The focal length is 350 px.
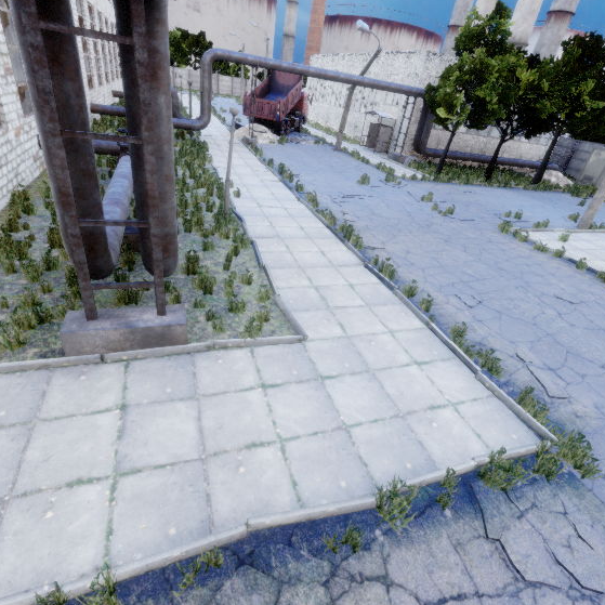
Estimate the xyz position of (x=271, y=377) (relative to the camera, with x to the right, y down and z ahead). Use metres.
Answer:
(-0.52, 1.23, 5.78)

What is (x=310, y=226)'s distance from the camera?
480 inches

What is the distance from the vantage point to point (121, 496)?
12.9 feet

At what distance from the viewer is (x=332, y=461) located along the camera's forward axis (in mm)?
4639

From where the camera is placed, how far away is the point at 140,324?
5.52m

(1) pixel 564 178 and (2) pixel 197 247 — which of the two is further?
(1) pixel 564 178

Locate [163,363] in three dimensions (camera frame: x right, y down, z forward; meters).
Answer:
(-2.26, 0.98, 5.71)

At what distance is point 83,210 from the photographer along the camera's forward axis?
15.9ft

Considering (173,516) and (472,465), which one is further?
(472,465)

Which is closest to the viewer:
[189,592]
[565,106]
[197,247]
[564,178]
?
[189,592]

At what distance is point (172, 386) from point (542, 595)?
16.8 ft

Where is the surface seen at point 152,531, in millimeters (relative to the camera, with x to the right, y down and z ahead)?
(-1564, 2383, 3681)

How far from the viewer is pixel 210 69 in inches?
815

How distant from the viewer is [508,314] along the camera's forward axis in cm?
879

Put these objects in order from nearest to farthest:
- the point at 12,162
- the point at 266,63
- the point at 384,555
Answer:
the point at 384,555, the point at 12,162, the point at 266,63

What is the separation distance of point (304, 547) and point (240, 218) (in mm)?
9704

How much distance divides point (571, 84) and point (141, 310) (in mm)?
28693

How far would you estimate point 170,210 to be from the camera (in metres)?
5.28

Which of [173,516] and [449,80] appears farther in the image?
[449,80]

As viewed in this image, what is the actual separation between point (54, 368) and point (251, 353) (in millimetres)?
2976

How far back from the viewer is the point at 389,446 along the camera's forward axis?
16.3 feet

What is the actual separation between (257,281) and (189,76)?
79449 millimetres

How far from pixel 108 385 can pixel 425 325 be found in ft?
20.5
